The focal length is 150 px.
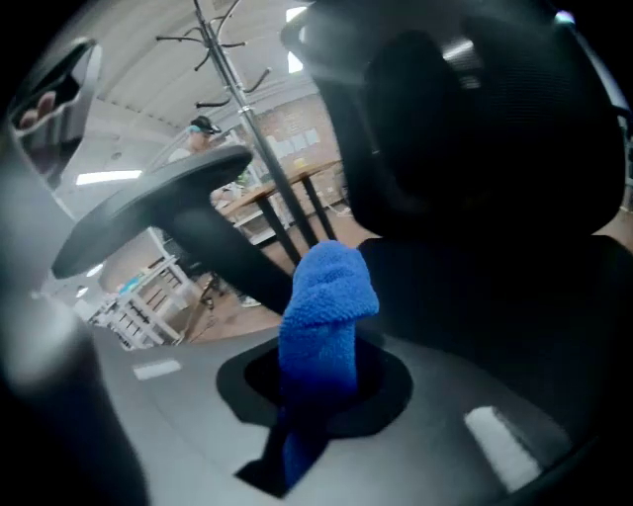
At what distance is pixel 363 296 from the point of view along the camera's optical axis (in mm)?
75

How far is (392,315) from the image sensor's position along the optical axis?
0.462ft

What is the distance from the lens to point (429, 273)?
0.548ft

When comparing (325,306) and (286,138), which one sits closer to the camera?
(325,306)

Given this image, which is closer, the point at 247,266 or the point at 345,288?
the point at 345,288

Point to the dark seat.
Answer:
[495,306]

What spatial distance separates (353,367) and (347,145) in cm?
24.6

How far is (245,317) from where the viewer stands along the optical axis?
1.13 metres

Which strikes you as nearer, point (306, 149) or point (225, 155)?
point (225, 155)

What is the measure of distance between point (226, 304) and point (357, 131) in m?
1.81

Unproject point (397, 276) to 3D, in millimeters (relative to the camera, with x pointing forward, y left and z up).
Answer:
(184, -105, -34)

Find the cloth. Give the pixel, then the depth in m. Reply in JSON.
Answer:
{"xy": [325, 308], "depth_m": 0.068}

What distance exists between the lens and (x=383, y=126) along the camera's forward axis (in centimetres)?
14.6

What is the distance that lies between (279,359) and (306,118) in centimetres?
331.1

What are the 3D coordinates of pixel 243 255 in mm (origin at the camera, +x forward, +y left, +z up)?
(158, 84, -5)

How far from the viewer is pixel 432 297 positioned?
13.8 cm

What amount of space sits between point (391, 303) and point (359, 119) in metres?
0.23

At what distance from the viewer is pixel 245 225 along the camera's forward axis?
280.4 centimetres

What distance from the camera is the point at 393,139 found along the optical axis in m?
0.15
